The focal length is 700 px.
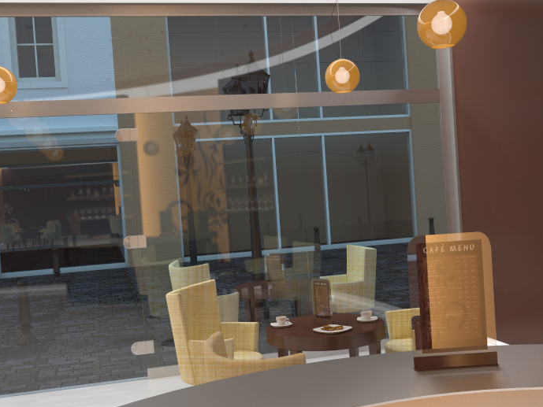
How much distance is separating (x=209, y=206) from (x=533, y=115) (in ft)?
9.93

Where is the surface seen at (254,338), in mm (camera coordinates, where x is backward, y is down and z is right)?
(-5393, 1049, -134)

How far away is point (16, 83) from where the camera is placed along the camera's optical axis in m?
5.37

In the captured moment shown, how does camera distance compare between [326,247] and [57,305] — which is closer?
[57,305]

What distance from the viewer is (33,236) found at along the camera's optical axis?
6.32 m

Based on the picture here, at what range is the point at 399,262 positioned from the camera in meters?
7.18

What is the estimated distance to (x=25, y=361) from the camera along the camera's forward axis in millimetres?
6302

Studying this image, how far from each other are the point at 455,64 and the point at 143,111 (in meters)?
3.20

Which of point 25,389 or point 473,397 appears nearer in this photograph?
point 473,397

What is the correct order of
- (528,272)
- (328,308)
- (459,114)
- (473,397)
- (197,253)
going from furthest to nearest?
(459,114), (197,253), (528,272), (328,308), (473,397)

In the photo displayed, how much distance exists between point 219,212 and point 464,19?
325 cm

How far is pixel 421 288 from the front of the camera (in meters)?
2.15

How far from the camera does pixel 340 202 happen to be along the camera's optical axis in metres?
7.02

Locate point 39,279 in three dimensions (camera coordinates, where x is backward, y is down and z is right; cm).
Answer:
(-633, 69, -210)

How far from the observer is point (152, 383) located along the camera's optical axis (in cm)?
639

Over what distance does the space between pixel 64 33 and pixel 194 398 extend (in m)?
5.14

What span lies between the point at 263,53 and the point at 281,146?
920mm

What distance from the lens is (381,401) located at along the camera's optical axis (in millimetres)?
1854

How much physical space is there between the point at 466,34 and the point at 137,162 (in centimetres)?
345

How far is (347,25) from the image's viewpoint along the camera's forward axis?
7045 mm

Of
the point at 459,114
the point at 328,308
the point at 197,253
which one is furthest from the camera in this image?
the point at 459,114

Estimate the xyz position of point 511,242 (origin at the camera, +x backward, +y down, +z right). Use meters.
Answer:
(-6.40, 0.36, 2.20)

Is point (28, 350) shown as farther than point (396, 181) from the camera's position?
No
